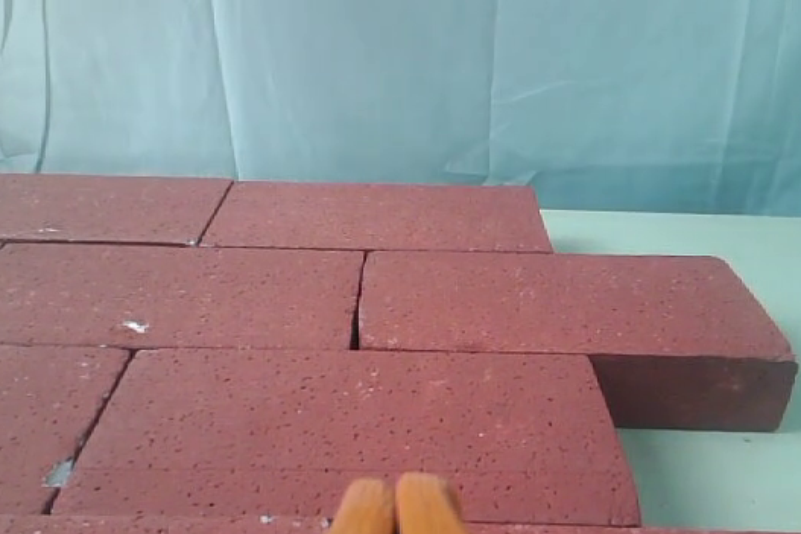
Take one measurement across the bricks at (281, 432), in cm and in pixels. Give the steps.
Real size ≈ 23.5 cm
Endpoints: (99, 428), (618, 441)
Size in the image = √((618 - 99)² + (441 - 428)²) = 519 px
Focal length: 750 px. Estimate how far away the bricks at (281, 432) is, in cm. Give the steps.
Depth = focal length × real size / size in the image = 750 × 23.5 / 519 = 34.0 cm
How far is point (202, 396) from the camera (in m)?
0.362
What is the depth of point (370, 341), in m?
0.404
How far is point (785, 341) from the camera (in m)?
0.410
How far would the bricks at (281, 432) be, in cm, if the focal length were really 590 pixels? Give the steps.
Depth = focal length × real size / size in the image = 590 × 23.5 / 519 = 26.7 cm
